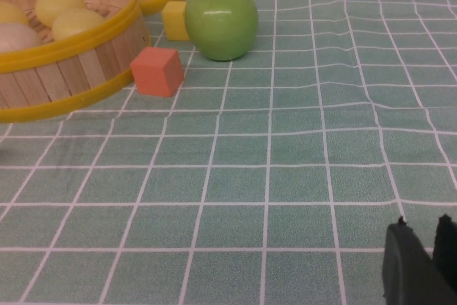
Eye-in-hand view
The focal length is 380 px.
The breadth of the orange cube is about 5.2cm.
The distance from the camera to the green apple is 41.3cm.
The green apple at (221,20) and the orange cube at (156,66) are 8.8cm apart.
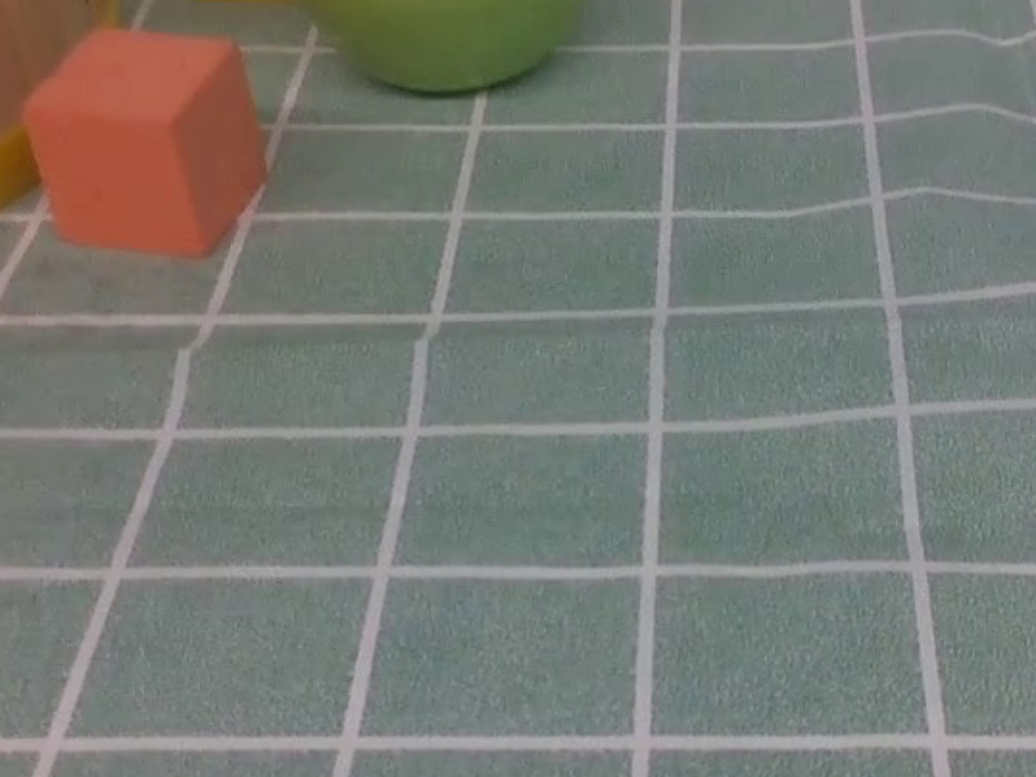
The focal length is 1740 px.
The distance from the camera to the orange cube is 38.1cm.
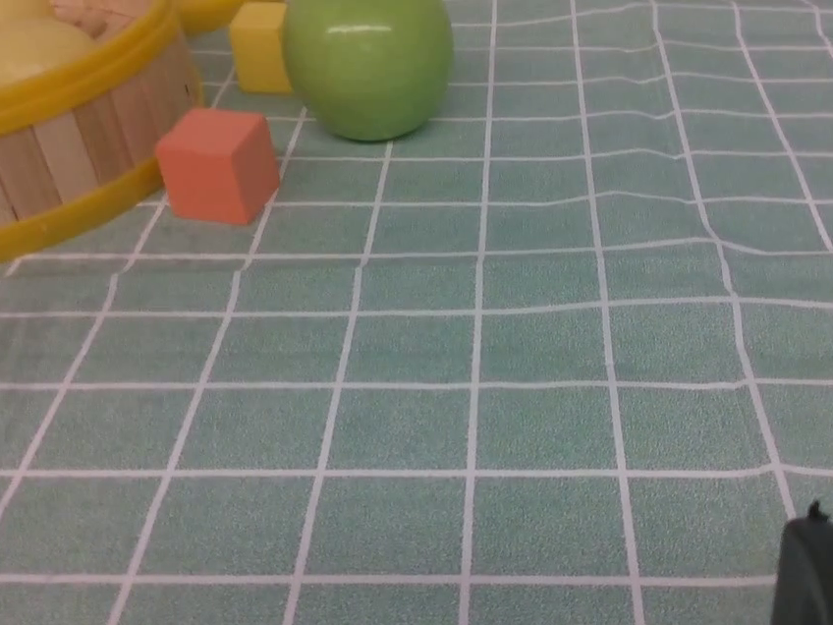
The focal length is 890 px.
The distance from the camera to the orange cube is 38.0cm.
